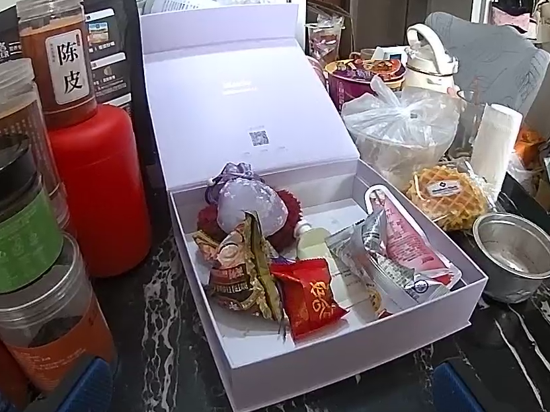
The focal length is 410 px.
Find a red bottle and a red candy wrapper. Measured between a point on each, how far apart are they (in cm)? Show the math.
Red bottle: at (102, 192), depth: about 32.9 cm
Red candy wrapper: at (313, 308), depth: about 31.9 cm
Offset in the image plane: about 20.3 cm
Depth offset = 32.9 - 31.9 = 1.0 cm
Total distance = sqrt(offset in the image plane^2 + depth offset^2) = sqrt(20.3^2 + 1.0^2) = 20.3 cm
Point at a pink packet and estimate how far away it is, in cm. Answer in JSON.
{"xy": [412, 245], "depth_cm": 36.7}
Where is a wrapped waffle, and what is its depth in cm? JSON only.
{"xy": [445, 189], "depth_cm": 42.4}
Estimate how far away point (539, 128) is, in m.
1.891
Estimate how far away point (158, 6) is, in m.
0.567
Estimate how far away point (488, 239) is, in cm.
38.8
